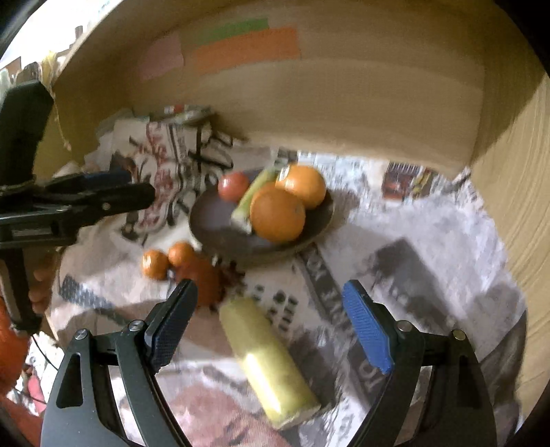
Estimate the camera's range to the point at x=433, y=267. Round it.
~19 cm
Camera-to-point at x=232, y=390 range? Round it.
~13 cm
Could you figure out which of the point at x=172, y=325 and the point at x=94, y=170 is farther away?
The point at x=94, y=170
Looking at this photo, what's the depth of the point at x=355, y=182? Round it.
~34 cm
